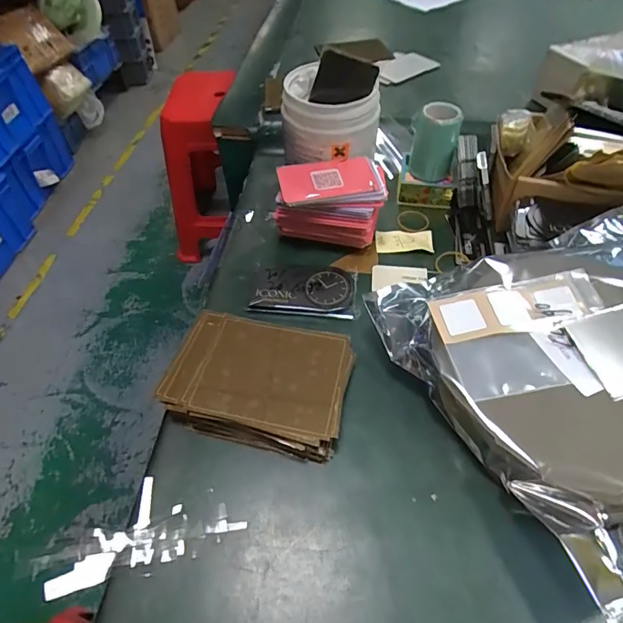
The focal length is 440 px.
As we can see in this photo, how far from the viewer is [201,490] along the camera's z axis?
294 millimetres

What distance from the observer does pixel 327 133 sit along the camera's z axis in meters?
0.396

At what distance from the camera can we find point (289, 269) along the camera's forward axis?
403mm

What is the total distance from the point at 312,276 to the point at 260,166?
19.2 cm

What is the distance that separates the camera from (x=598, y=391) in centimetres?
28.1

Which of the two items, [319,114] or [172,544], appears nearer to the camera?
[172,544]

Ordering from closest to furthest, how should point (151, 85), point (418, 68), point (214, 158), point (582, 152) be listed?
point (582, 152), point (418, 68), point (214, 158), point (151, 85)

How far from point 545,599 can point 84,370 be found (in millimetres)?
1209

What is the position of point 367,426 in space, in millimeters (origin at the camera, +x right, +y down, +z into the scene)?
(39, 80, 313)

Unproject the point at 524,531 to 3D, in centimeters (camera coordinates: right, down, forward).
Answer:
(12.9, 13.3, 27.6)

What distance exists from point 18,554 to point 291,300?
96.4cm

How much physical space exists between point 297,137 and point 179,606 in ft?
1.214

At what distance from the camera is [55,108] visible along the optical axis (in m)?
1.776

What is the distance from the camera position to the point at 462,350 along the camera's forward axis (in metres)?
0.301

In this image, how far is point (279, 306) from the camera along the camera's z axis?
0.372 metres

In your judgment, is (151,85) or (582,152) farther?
(151,85)

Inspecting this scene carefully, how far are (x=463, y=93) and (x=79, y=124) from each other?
67.91 inches

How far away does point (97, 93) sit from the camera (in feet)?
6.161

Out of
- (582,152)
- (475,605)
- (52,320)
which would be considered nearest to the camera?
(475,605)

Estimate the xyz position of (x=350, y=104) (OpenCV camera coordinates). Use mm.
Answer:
(35, -184, 386)

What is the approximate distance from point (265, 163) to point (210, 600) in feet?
1.378

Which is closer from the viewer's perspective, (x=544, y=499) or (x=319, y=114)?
(x=544, y=499)

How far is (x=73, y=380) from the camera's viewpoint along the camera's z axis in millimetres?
1191
